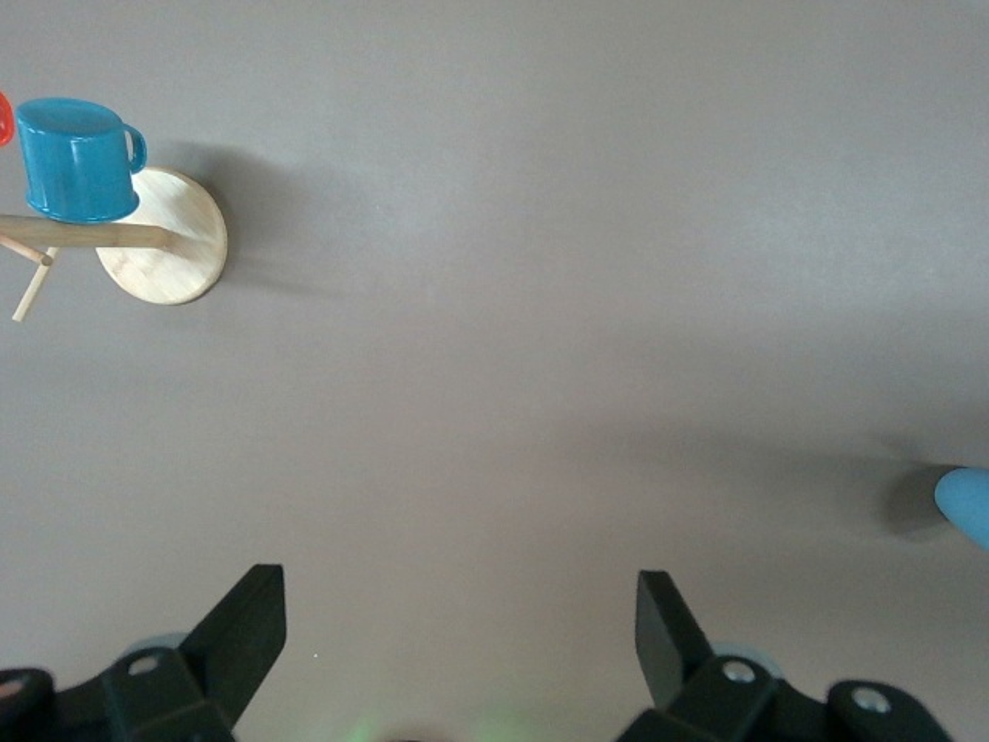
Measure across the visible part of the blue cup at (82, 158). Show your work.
True span ≈ 8.9 cm
Edges: (78, 100), (88, 222)
Apparent span = √((88 - 78)² + (222 - 100)²) = 122 px
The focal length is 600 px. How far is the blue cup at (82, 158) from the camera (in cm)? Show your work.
Depth = focal length · true span / apparent span = 600 · 8.9 / 122 = 43.8 cm
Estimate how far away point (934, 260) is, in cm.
56.6
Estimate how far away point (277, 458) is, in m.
0.633
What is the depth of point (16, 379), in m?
0.626
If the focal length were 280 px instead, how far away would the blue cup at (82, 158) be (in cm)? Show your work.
Depth = focal length · true span / apparent span = 280 · 8.9 / 122 = 20.4 cm
